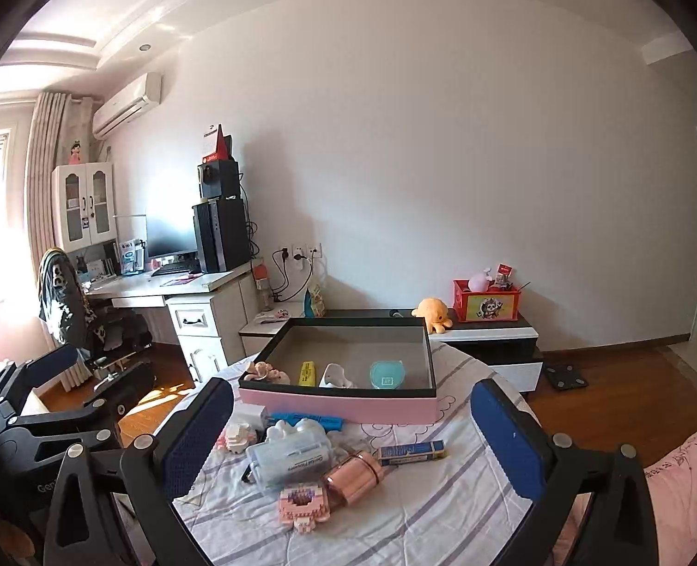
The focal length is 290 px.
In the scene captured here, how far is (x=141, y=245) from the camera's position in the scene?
1764 mm

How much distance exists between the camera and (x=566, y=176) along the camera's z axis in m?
1.213

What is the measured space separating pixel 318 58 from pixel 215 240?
1207mm

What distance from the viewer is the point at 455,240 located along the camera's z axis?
1.438 meters

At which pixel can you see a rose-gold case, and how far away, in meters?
(353, 476), 0.232 meters

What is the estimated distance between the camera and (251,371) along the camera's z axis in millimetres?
394

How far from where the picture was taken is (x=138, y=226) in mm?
1770

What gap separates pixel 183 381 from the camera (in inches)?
63.45

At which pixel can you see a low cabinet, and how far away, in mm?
[489,340], 1153 mm

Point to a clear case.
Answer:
[288,460]

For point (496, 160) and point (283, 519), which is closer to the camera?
point (283, 519)

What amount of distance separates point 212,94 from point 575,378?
2.906 meters

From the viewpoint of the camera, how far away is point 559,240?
51.73 inches

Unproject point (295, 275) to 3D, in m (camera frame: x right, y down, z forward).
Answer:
(-0.300, -0.042, 1.610)

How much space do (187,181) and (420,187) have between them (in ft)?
4.829

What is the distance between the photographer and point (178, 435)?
6.4 cm

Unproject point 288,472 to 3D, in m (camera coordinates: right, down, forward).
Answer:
(-0.062, 0.191, 0.239)

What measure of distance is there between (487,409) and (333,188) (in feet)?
4.931

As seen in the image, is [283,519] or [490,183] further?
[490,183]

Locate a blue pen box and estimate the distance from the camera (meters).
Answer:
(411,452), 0.278 meters

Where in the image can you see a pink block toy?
(303, 504)

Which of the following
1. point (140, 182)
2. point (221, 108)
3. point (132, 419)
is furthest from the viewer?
point (140, 182)
